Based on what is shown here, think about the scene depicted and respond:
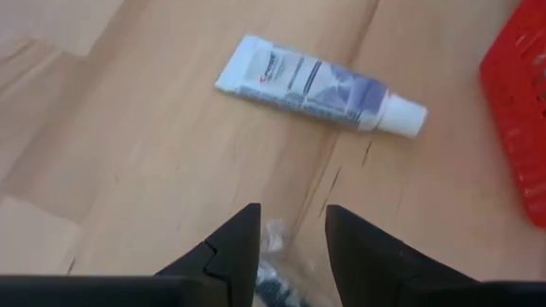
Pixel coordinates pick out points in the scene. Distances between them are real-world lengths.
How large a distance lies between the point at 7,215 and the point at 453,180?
0.21m

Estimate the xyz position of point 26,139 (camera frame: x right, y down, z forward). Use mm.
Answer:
(-121, -7, 149)

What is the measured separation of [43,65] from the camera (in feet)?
0.54

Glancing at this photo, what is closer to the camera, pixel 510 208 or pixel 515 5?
pixel 510 208

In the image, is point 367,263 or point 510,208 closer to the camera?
point 367,263

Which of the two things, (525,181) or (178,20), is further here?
(178,20)

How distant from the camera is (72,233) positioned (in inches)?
5.35

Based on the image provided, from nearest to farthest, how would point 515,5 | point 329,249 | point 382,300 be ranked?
point 382,300 → point 329,249 → point 515,5

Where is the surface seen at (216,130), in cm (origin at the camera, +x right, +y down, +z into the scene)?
(-2.8, -1.1, 15.4)

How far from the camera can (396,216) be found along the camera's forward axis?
143 mm

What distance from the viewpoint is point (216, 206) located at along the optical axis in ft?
0.46

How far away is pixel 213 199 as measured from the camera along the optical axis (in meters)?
0.14

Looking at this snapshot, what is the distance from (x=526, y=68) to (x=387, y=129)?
2.46 inches

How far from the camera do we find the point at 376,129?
0.513 feet

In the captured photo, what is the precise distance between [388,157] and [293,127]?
4.9 cm

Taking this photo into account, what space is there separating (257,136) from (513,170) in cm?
12.7

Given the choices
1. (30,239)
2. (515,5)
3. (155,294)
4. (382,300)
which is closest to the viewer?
(155,294)

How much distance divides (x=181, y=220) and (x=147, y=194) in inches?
0.82

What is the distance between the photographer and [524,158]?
0.14m

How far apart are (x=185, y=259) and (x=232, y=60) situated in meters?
0.12

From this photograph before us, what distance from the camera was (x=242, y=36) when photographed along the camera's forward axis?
6.78 inches

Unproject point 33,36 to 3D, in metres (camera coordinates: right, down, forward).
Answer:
(-0.131, -0.064, 0.169)

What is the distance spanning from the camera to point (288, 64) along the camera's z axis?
0.515ft
